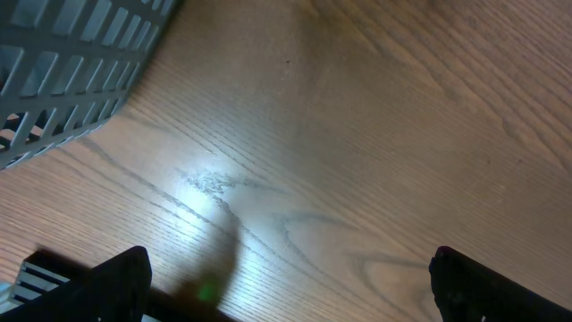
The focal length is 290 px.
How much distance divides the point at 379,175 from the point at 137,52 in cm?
27.4

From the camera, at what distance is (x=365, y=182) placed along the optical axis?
339mm

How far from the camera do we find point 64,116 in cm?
19.1

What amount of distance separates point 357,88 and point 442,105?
9.9 centimetres

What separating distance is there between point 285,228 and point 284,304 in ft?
0.351

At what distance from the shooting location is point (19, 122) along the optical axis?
0.513ft

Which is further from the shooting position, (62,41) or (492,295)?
(62,41)

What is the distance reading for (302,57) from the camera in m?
0.306

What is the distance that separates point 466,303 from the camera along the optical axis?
0.240 ft

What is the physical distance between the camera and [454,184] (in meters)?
0.343

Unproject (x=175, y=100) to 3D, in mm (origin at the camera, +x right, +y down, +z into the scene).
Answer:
(-121, -65, 312)

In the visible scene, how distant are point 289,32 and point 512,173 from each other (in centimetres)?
30.8

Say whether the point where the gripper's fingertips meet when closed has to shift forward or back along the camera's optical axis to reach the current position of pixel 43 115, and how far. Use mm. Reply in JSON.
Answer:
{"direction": "forward", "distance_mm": 74}

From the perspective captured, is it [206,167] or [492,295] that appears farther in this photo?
[206,167]

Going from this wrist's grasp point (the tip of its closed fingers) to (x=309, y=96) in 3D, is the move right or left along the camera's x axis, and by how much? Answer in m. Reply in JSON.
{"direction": "right", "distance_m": 0.024}

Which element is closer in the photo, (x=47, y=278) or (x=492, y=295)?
(x=492, y=295)

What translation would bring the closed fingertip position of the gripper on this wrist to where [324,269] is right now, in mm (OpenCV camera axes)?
(47, 102, 269)

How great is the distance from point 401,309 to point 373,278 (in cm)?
6.3

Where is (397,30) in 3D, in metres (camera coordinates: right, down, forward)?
(0.115, -0.137, 0.303)

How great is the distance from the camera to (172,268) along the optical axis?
0.357 metres

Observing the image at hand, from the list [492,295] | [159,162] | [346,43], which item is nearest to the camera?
[492,295]

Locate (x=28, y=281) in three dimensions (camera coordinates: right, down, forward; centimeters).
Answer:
(-30.0, 13.8, 33.1)

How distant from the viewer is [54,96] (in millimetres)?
167

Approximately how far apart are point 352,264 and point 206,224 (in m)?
0.188

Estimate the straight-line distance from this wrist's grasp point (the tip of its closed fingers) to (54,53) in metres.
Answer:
0.156

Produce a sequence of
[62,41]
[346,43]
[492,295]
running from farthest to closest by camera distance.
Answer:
[346,43] > [62,41] > [492,295]

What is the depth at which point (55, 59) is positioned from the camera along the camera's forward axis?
0.149 meters
